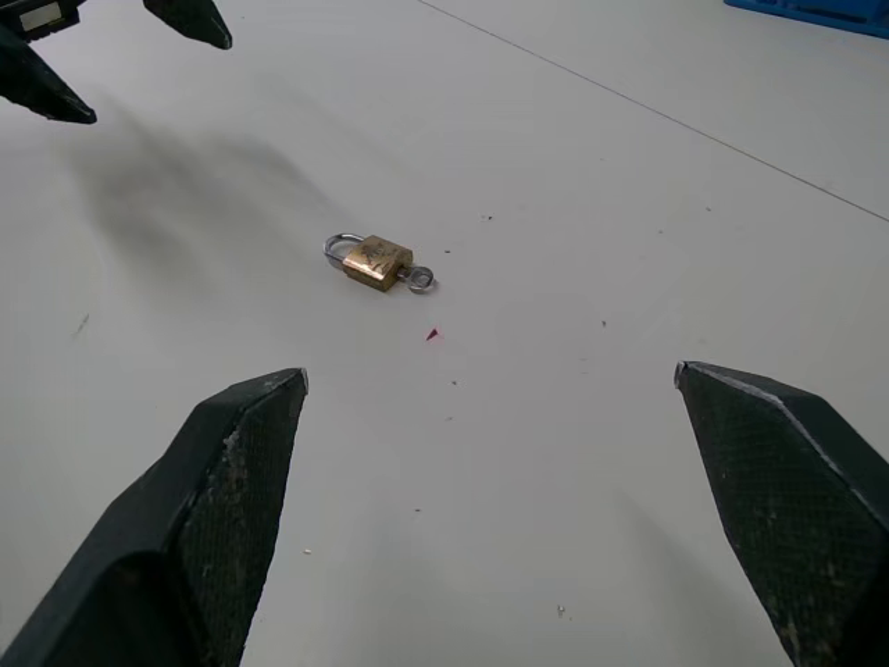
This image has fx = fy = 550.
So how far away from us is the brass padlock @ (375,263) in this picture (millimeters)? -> 226 mm
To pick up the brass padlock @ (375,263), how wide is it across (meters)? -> 0.020 m
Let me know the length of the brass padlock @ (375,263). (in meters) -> 0.053 m
